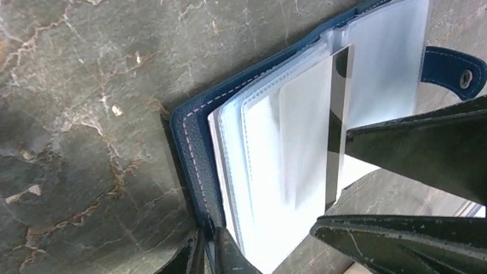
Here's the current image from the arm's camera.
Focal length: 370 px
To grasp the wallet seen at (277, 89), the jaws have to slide right.
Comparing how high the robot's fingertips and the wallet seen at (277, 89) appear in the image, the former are lower.
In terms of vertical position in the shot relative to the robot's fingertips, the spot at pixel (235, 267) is further down.
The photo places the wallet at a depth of 13.5 cm.
